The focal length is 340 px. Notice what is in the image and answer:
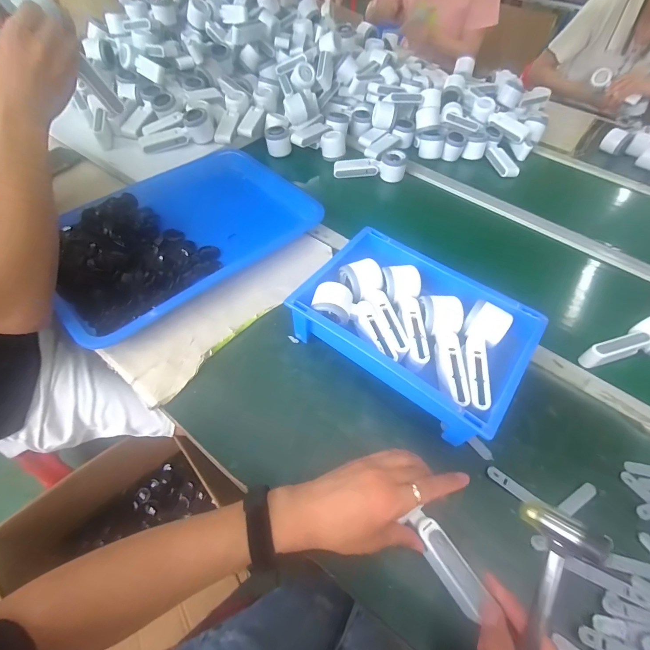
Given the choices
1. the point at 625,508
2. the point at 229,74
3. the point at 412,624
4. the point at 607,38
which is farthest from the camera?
the point at 607,38

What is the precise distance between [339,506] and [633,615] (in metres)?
0.33

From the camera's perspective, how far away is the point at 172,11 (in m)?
0.90

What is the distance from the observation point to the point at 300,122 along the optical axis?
0.85 metres

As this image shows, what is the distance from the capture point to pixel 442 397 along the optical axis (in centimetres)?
40.0

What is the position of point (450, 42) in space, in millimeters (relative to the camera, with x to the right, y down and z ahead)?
(518, -1168, 1394)

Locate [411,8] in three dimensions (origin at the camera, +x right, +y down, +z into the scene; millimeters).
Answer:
(344, -1257, 1341)

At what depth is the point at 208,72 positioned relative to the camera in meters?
0.85

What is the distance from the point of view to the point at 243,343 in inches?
20.74

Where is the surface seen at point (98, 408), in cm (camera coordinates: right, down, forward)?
(-44.1, 16.2, 66.2)

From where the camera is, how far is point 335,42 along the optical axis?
2.887 ft

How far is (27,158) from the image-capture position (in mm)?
417

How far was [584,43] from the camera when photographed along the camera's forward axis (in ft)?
4.00

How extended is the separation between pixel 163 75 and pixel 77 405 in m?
0.76

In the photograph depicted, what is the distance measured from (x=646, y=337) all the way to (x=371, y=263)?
443mm

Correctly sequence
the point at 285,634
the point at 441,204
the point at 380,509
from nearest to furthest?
the point at 380,509
the point at 285,634
the point at 441,204

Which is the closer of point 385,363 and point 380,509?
point 380,509

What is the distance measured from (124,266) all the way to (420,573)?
624mm

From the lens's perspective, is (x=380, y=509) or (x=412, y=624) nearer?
(x=380, y=509)

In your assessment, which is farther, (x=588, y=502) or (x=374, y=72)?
(x=374, y=72)

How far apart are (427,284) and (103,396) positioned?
2.087ft

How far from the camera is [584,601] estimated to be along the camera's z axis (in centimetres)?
34.9

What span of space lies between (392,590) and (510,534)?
15.1 cm
